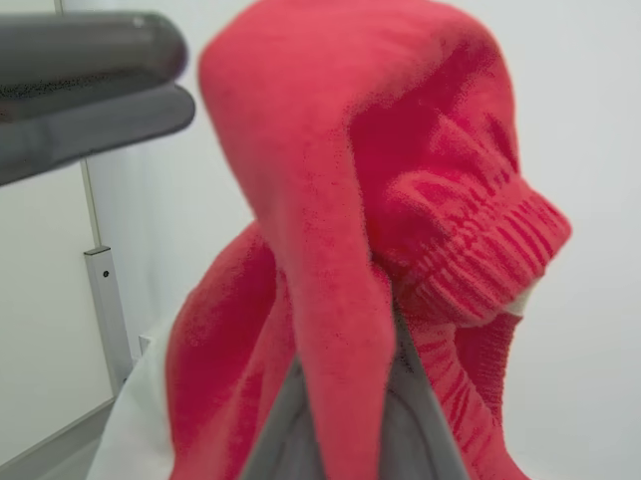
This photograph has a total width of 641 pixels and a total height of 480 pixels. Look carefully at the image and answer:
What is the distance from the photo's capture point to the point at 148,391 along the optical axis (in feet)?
0.416

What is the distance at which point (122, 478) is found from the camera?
12.0 cm

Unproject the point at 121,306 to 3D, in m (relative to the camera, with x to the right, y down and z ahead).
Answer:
(-0.369, 0.123, 0.924)

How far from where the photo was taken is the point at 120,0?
3.009ft

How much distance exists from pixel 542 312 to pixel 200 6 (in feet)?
2.344

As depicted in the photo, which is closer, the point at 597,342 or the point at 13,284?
the point at 597,342

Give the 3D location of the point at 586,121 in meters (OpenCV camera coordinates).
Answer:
(0.311, -0.140, 0.551)

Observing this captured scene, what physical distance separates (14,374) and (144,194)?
0.415 meters

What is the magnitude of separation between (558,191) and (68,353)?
2.657 ft

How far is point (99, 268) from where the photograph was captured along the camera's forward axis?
0.888 metres

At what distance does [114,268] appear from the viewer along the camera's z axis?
2.978ft

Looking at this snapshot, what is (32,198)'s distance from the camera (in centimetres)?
78.1

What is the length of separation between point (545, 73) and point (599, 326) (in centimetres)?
32.6

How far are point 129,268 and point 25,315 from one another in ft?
0.594

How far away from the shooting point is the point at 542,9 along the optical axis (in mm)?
551

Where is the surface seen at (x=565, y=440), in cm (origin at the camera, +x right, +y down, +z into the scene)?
(35.2, 29.0, 65.6)

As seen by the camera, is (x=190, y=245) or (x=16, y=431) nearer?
(x=16, y=431)

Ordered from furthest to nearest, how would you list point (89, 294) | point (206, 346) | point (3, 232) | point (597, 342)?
point (89, 294), point (3, 232), point (597, 342), point (206, 346)

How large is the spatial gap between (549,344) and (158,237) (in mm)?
770

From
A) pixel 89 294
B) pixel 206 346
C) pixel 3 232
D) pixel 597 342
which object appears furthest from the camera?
pixel 89 294

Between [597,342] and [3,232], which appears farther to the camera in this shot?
[3,232]

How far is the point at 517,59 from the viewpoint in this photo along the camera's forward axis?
577 millimetres

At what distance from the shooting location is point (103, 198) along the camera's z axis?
34.90 inches
